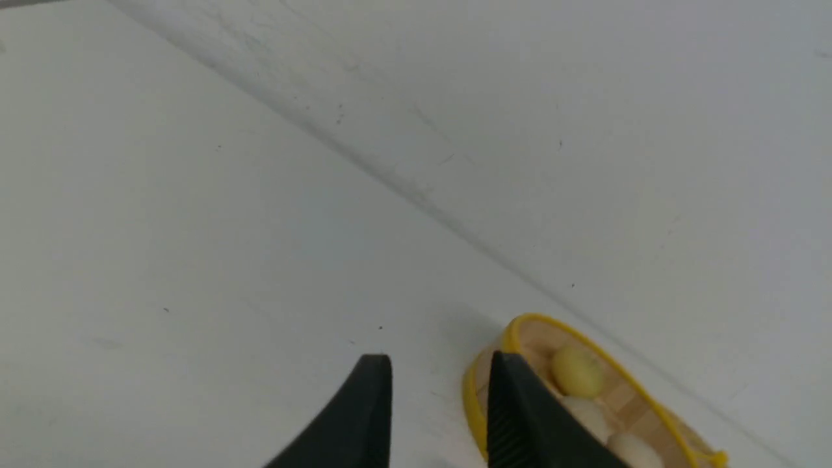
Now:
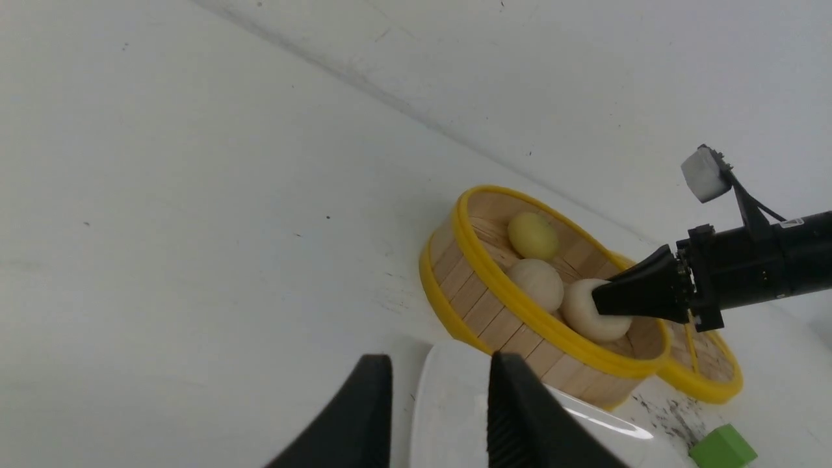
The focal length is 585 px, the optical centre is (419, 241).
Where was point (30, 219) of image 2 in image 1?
[115, 298]
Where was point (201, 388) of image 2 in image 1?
out of view
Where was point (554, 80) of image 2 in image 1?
[604, 220]
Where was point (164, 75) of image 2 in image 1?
[247, 176]
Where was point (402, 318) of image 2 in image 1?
[443, 442]
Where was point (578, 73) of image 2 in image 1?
[628, 216]
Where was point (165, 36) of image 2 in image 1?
[252, 141]
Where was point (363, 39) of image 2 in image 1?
[426, 162]
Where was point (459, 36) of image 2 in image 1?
[517, 169]
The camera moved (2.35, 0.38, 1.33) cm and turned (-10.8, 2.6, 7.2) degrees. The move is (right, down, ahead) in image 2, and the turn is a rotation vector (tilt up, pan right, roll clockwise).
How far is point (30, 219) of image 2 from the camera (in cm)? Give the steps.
Same point in image 1: (115, 298)
Lens distortion: small
With the camera's turn undone = (115, 298) rotated by (10.8, -2.6, -7.2) degrees = (86, 228)
Shift in x = 86 - 30 = 56 px
Pixels from centre = 86 - 419 = -333 px
Depth = (focal length * move right - pixels from centre * move ahead) / shift = (585 * 2.35 - (-333) * 1.33) / 56 = (1374.75 - (-442.89)) / 56 = 1817.64 / 56 = 32.5 cm
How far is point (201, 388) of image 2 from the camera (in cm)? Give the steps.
Same point in image 1: out of view, so can't triangulate
Estimated depth: about 30.6 cm
